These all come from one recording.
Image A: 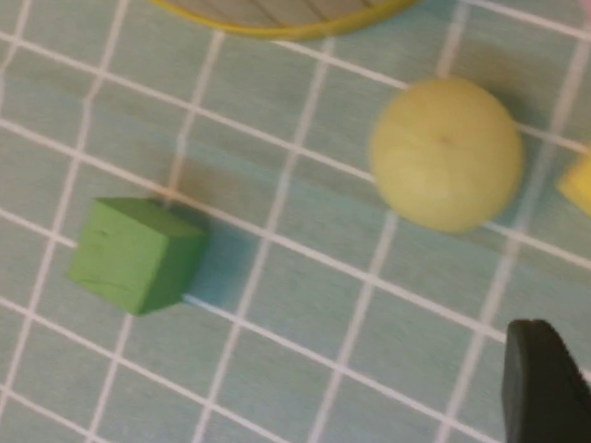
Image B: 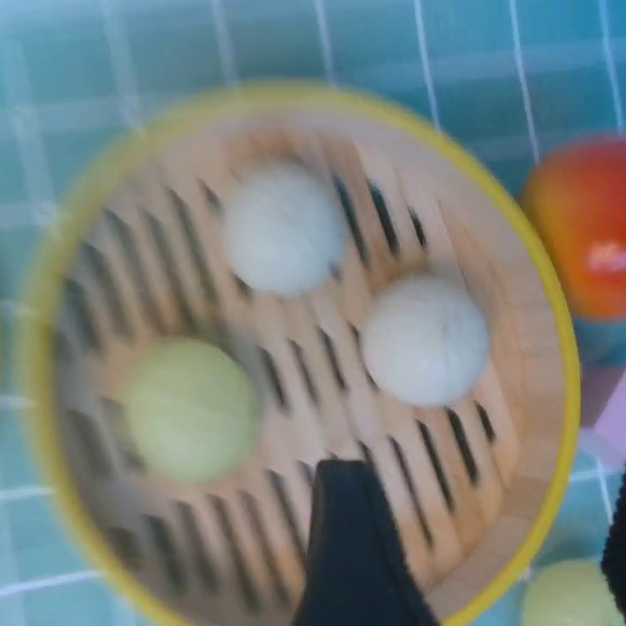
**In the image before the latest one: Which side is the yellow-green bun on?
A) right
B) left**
A)

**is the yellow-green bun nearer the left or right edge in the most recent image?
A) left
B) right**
A)

